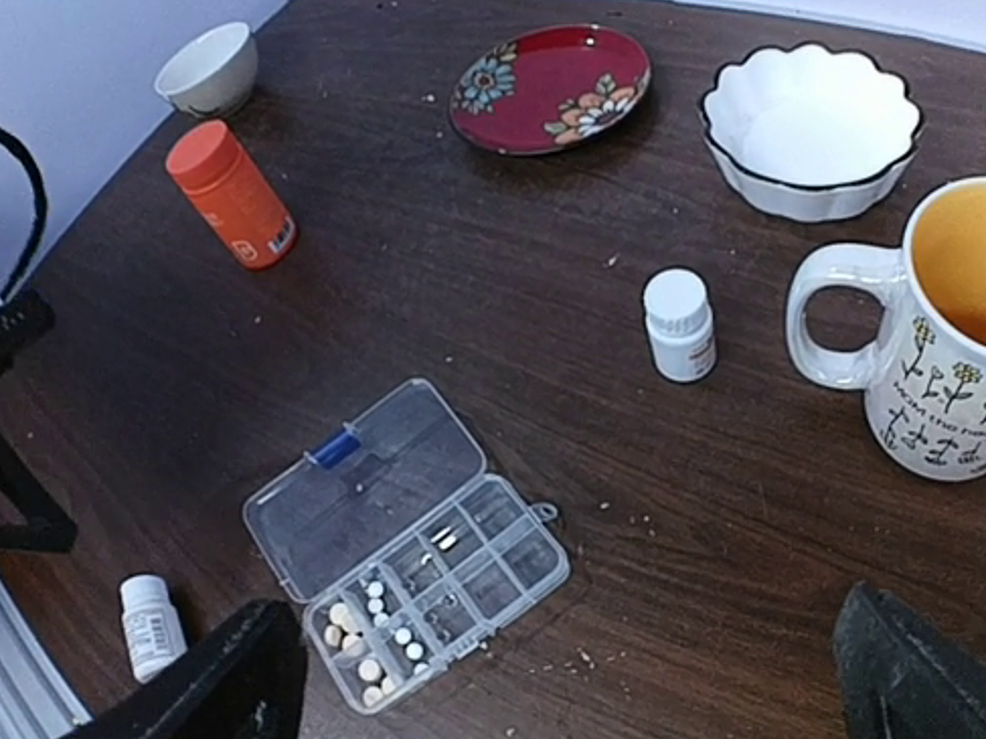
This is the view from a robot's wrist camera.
Since the pill box located at x=401, y=488 won't move, the white bowl located at x=812, y=130 must go to the left in the image to meet it.
Horizontal move in the image needed to bring the pill box located at x=401, y=488 to the orange bottle located at x=209, y=160: left.
To line up with the white-capped bottle located at x=681, y=322, the gripper should sidestep right.
Vertical direction in the photo, the pill box located at x=401, y=488 to the white bowl located at x=812, y=130: up.
